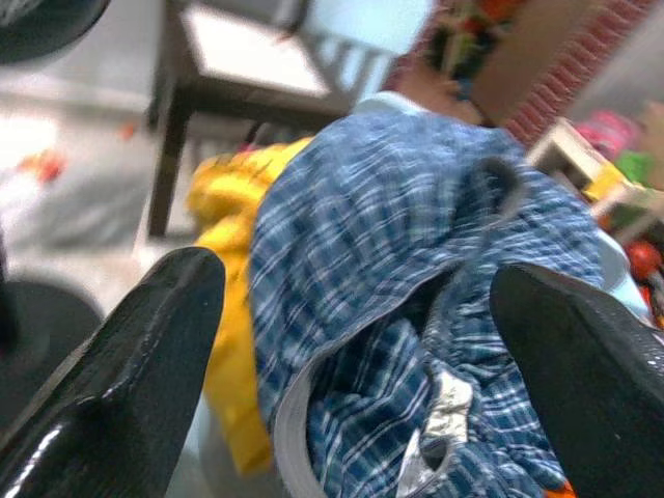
<question>am i right that point (355, 374) is further from camera than point (214, 306)</question>
<answer>yep</answer>
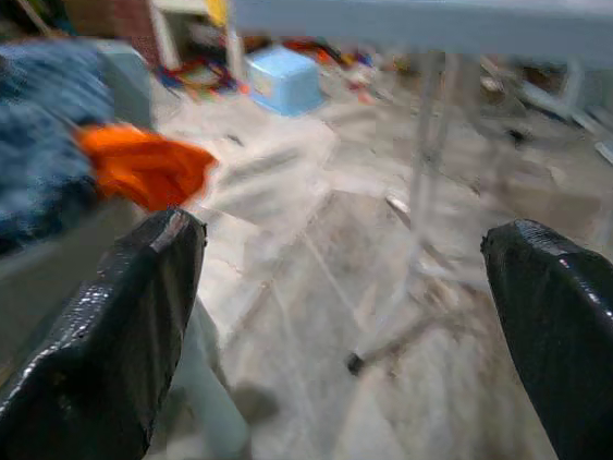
<question>am i right that point (249, 449) is further from camera than point (264, 238)</question>
<answer>nope</answer>
